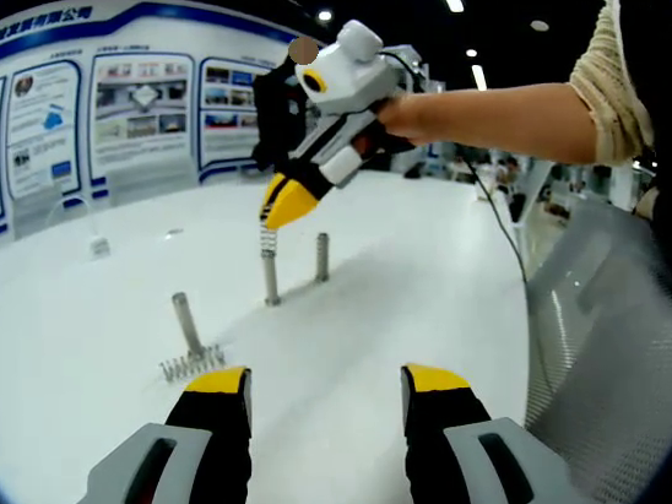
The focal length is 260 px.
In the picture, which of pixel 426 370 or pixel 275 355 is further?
pixel 275 355

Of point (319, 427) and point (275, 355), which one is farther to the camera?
point (275, 355)

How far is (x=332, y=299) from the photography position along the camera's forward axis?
0.277 metres

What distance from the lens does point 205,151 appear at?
2.048 meters

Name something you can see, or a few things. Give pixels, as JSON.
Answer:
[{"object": "small held spring", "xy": [266, 238]}]

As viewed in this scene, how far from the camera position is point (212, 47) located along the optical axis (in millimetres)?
1652

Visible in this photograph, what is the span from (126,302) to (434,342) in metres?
0.336

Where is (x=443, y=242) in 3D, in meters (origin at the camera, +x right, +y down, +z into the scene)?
(0.202, -0.018, 0.460)

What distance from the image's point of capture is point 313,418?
5.62 inches

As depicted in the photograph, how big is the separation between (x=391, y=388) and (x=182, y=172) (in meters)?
1.192

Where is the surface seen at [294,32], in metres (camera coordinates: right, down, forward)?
(-0.451, -2.647, 2.280)

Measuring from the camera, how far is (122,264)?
12.32 inches

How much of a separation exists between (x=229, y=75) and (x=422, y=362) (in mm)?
2726

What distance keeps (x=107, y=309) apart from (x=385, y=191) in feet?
3.035

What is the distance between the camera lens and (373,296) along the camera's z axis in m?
0.287

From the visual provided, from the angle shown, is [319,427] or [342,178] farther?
[342,178]

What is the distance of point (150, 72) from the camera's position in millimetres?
1311

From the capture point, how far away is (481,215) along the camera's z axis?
69.6 centimetres
